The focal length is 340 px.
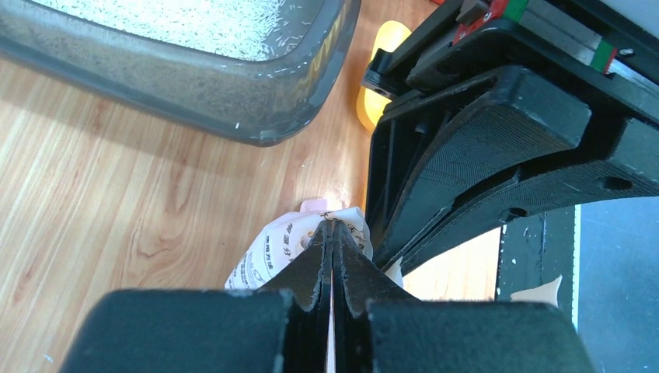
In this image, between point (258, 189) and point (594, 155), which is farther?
point (258, 189)

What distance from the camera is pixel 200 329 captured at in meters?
0.032

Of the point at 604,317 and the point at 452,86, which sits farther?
the point at 604,317

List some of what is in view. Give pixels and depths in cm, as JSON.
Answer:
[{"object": "litter box", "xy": [234, 101], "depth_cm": 23.4}]

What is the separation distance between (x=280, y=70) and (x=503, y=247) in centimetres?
34.1

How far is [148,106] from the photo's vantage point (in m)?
0.237

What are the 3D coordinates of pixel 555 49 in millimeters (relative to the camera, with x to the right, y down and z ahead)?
(47, -30, 72)

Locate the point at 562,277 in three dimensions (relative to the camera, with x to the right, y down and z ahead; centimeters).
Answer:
(28.9, 11.2, 42.5)

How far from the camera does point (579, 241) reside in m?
0.448

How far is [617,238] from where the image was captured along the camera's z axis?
0.474 metres

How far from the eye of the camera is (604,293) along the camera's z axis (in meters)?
0.447

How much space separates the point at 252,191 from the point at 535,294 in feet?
1.164

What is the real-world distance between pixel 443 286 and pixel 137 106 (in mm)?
337

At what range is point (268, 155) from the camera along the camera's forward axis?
1.085 ft

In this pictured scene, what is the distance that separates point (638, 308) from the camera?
46.2cm

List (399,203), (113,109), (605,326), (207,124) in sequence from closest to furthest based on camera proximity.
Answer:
1. (399,203)
2. (207,124)
3. (113,109)
4. (605,326)

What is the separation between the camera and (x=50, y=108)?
0.902 ft

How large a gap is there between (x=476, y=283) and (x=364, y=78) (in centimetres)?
32.2
